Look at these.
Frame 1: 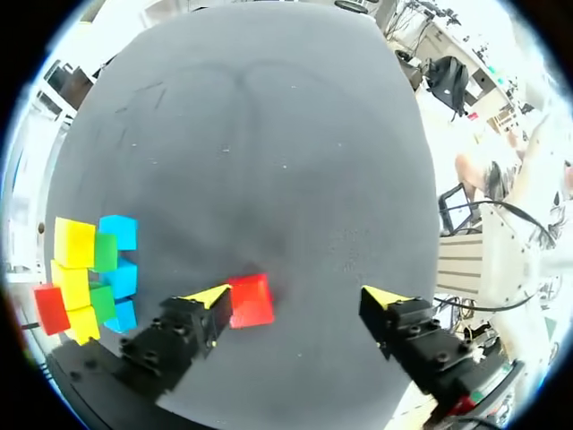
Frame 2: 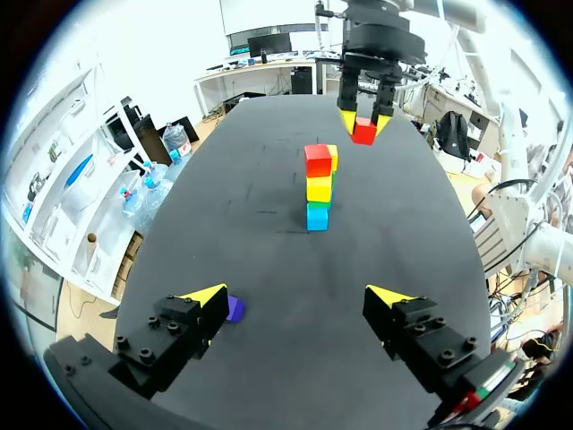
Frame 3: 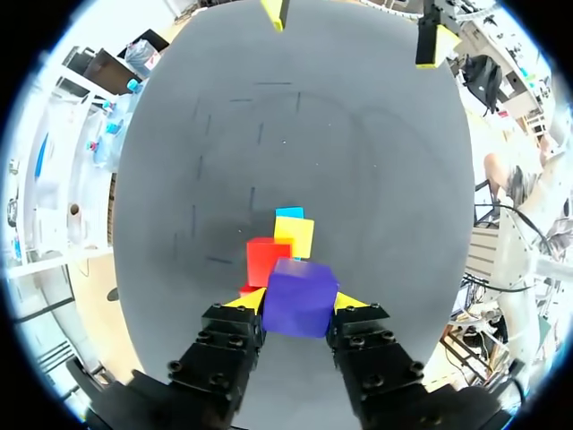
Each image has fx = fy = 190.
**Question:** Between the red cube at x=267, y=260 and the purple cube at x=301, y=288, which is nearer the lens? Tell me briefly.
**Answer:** Should be the purple cube.

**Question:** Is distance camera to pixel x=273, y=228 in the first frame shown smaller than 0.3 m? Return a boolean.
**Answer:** true

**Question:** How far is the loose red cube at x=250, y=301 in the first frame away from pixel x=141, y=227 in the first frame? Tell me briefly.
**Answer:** 0.129 m

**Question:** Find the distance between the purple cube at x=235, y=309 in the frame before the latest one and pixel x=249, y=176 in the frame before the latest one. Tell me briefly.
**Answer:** About 0.267 m, straight-line.

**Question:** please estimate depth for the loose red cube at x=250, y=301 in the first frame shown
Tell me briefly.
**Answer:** The loose red cube at x=250, y=301 in the first frame shown sits about 0.112 m away.

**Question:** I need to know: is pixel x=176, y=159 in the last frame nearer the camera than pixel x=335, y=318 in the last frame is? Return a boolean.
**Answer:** false

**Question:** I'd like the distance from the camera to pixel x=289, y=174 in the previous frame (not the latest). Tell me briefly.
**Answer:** 0.372 m.

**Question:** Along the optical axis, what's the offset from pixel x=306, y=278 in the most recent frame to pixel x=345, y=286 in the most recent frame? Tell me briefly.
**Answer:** About 0.157 m.

